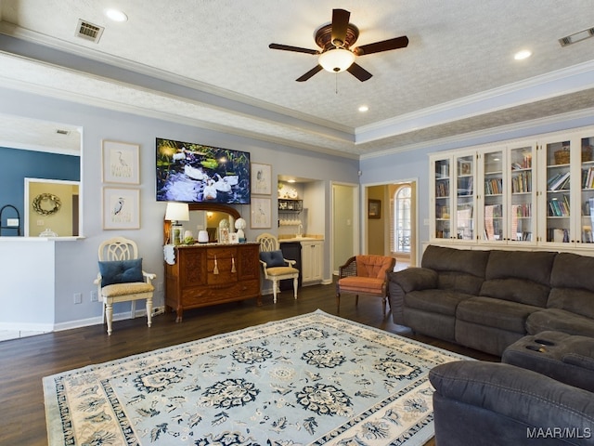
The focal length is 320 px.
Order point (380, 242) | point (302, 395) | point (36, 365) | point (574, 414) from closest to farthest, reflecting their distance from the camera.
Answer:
point (574, 414), point (302, 395), point (36, 365), point (380, 242)

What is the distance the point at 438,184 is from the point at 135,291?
4.96 meters

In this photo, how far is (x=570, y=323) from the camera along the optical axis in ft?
8.29

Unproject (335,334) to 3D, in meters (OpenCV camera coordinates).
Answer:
(0.43, 1.25, 3.61)

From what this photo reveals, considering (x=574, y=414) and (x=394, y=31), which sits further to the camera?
(x=394, y=31)

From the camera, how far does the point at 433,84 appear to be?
13.4 ft

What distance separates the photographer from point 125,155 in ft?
13.9

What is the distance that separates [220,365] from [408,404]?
5.14ft

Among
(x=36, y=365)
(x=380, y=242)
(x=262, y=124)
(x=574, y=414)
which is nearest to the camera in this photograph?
(x=574, y=414)

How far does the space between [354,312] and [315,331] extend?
103 cm

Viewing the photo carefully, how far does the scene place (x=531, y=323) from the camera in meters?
2.70

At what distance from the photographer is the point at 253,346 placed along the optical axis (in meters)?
3.27

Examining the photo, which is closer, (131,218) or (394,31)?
(394,31)

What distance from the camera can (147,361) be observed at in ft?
9.53

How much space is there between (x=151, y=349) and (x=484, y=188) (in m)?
5.09

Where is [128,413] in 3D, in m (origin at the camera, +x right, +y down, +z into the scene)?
(-1.11, 1.25, 2.11)

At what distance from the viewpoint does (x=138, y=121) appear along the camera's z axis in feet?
14.3

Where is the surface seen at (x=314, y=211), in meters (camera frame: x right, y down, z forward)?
(0.37, -0.25, 6.97)

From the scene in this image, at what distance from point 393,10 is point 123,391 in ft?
12.0

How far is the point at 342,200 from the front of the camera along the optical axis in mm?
7848

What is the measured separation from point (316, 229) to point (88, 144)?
4348mm

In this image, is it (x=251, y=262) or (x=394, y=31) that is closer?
(x=394, y=31)

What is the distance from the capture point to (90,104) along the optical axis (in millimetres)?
3949
